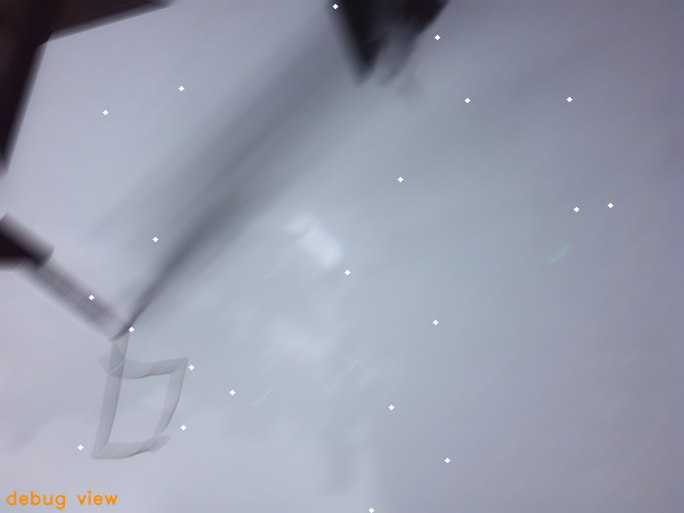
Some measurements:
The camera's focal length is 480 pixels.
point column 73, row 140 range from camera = 0.593 metres
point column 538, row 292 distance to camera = 0.320 metres
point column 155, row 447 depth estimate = 0.408 metres
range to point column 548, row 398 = 0.288 metres
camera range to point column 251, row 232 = 0.454 metres
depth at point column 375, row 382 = 0.346 metres
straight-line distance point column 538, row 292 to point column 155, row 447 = 0.326 metres
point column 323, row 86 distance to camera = 0.494 metres
